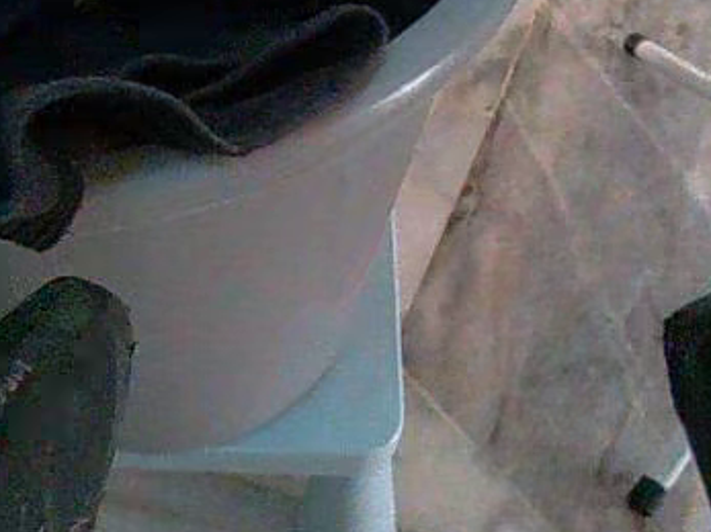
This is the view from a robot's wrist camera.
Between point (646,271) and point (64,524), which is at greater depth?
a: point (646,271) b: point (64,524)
a
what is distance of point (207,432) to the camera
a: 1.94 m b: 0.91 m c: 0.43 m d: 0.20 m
c
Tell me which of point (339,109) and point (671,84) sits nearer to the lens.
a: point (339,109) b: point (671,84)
a
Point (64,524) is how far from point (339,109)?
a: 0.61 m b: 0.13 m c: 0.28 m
b
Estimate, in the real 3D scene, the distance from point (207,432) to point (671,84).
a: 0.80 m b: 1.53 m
a
